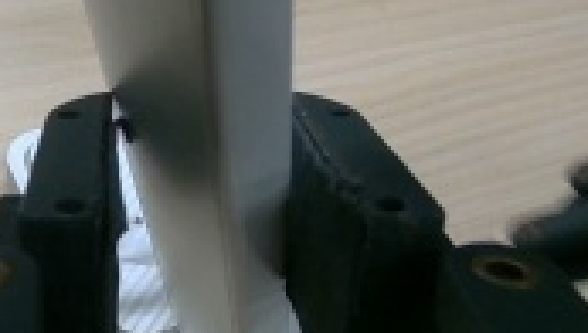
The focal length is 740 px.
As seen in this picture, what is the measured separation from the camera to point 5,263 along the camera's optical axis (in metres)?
0.07

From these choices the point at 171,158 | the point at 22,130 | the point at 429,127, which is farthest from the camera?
the point at 429,127

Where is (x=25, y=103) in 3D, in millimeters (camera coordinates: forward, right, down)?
(295, -112, -26)

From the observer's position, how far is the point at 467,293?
0.07m

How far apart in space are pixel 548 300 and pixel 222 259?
1.59 inches

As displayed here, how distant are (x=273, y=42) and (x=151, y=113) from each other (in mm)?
27

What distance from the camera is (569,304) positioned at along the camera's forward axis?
2.78 inches

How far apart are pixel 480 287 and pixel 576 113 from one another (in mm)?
337

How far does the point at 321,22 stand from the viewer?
39.0cm

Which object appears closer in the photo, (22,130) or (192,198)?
(192,198)

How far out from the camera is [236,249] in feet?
0.31

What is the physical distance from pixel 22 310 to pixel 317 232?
0.04m

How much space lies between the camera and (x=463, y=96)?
37.5 cm

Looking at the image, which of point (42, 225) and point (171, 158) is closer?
point (42, 225)

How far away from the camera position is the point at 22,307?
6.2 centimetres

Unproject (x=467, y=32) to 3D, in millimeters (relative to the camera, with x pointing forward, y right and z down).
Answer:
(416, 90, -73)

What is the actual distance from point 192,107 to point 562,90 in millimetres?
349

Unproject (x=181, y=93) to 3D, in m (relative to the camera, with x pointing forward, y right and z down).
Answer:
(0.080, -0.012, -0.008)

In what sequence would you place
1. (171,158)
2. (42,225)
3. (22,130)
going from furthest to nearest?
1. (22,130)
2. (171,158)
3. (42,225)

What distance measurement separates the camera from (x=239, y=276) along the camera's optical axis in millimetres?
99

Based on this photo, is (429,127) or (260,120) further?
(429,127)

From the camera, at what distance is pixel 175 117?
0.283 ft
